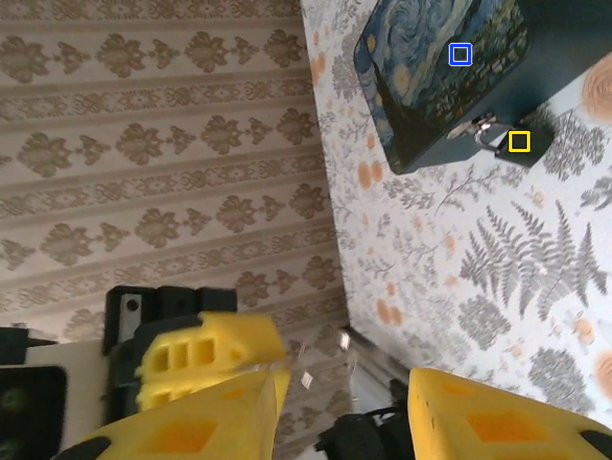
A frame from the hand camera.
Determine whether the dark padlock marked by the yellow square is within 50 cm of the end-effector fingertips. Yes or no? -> Yes.
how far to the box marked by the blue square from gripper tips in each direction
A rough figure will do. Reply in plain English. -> It's 8 cm to the right, 6 cm up and 20 cm forward.
